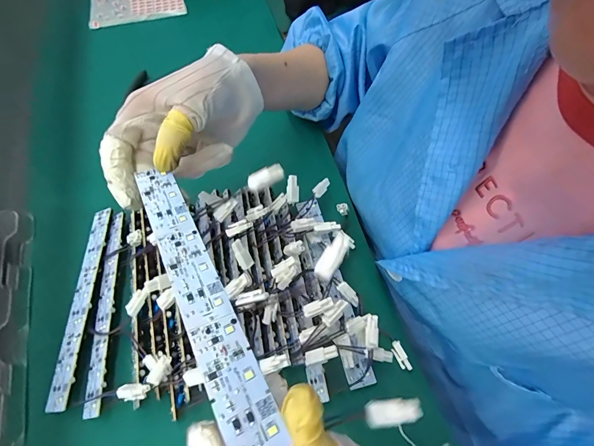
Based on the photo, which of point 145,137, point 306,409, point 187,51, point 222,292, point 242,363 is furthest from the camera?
point 187,51

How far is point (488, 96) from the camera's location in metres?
0.201

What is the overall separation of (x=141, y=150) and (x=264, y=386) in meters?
0.192

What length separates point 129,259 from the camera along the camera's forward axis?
0.338 meters

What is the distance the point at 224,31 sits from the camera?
0.594 meters

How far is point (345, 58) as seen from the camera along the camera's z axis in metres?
0.361

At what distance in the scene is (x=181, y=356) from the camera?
29.0cm

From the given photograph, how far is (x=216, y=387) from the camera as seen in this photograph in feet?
0.467

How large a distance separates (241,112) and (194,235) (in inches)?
5.00

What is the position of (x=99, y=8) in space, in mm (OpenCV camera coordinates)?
(-332, -360, 559)

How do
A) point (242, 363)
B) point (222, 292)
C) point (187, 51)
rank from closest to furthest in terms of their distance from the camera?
point (242, 363)
point (222, 292)
point (187, 51)

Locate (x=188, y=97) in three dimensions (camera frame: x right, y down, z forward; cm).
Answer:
(-7.4, -8.6, 22.7)

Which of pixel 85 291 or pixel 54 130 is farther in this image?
pixel 54 130

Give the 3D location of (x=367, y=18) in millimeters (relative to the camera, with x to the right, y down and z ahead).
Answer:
(74, -214, 348)

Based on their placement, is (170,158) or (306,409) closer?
(306,409)

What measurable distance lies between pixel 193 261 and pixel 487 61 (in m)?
0.212

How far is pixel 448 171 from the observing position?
222mm

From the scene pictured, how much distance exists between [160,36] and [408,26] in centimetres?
43.8

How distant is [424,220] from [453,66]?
0.336ft

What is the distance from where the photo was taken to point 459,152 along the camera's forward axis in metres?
0.214

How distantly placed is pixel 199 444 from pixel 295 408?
0.039 meters

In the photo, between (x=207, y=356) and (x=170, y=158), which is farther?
(x=170, y=158)

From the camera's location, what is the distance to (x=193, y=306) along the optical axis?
16.8 cm
